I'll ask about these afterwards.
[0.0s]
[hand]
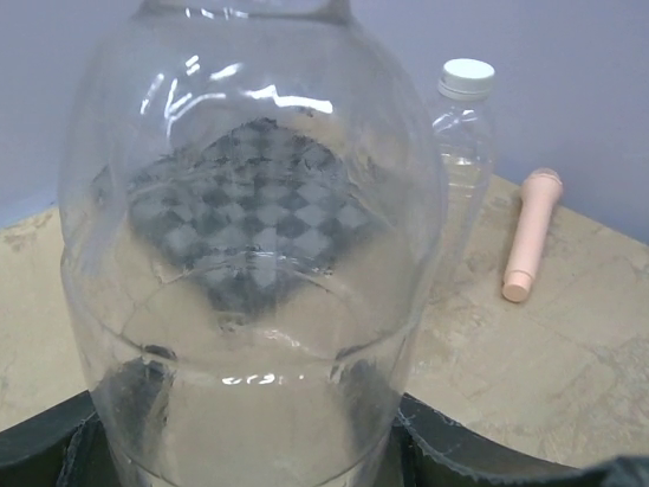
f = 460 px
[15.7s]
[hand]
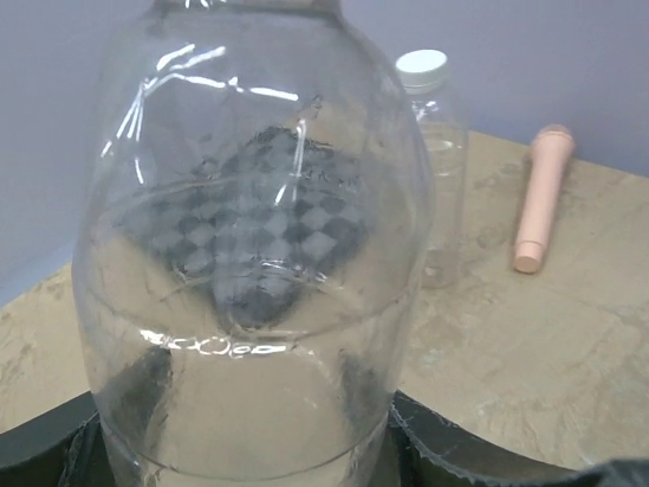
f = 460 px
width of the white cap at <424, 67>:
36 millimeters.
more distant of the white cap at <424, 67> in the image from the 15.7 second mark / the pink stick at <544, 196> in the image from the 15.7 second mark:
The pink stick.
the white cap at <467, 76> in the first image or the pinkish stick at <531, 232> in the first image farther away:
The pinkish stick.
